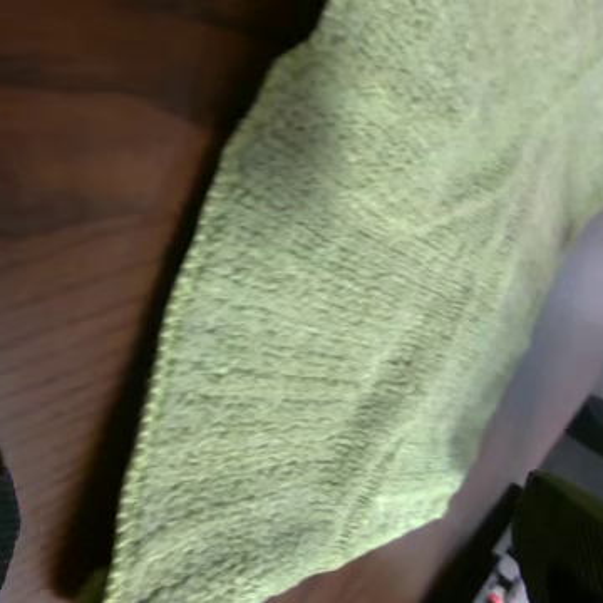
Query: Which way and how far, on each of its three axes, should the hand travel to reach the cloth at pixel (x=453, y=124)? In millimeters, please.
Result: 57 millimeters right, 49 millimeters up, 94 millimeters forward
